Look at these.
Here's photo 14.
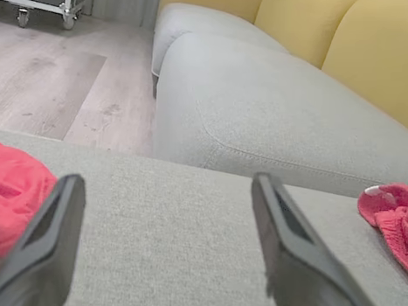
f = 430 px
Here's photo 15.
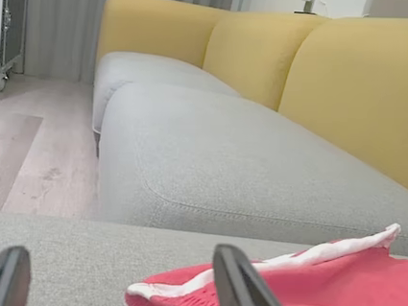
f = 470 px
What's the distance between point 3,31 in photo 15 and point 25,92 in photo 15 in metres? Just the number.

0.45

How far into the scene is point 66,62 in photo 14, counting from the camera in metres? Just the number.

2.02

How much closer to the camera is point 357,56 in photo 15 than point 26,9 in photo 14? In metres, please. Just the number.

1.02

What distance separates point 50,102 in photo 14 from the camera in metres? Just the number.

1.50

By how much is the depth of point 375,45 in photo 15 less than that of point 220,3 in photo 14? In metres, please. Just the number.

1.42

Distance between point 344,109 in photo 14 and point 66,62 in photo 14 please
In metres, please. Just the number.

1.47

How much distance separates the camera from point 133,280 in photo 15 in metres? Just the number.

0.33

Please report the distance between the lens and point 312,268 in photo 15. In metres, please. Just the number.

0.34

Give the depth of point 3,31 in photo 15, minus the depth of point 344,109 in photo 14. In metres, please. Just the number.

1.44

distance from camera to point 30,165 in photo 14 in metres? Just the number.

0.32

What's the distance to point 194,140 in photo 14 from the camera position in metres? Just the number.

0.70

